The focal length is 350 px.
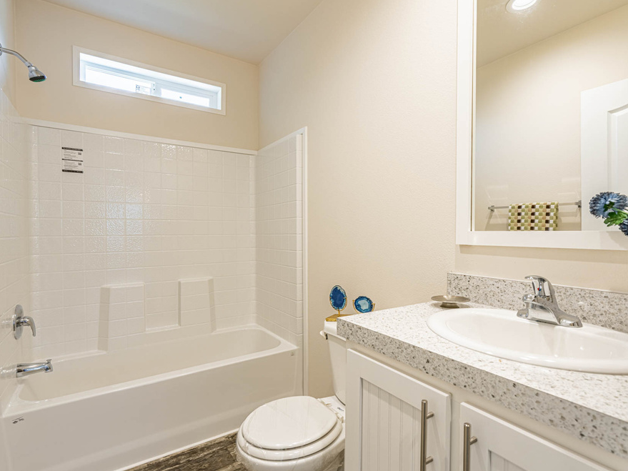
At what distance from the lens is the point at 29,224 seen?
7.56 ft

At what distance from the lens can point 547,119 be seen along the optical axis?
107 centimetres

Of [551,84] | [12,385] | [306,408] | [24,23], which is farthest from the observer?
[24,23]

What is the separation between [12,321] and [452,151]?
2.28m

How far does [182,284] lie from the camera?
2757 mm

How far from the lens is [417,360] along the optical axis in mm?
804

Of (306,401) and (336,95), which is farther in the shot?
(336,95)

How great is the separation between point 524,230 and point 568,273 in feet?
0.60

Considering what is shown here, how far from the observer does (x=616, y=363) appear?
63cm

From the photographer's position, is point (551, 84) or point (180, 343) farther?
point (180, 343)

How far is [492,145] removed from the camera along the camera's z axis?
1.21 m

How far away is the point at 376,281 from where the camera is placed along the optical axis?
1745 millimetres

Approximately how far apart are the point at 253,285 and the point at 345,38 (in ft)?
6.69

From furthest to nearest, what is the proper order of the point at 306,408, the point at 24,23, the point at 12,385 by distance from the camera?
the point at 24,23, the point at 12,385, the point at 306,408

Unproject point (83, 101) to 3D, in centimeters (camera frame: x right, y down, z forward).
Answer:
(-158, -92, 248)

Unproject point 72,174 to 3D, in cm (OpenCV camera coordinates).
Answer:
(-162, -41, 244)

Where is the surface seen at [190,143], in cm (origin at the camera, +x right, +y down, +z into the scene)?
(-97, -73, 280)

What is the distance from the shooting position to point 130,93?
2.61 metres

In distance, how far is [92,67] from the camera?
2.57 meters

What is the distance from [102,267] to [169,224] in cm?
53

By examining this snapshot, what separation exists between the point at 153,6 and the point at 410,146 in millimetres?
1993

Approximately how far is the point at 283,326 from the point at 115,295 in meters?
1.19

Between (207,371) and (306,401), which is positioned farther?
(207,371)
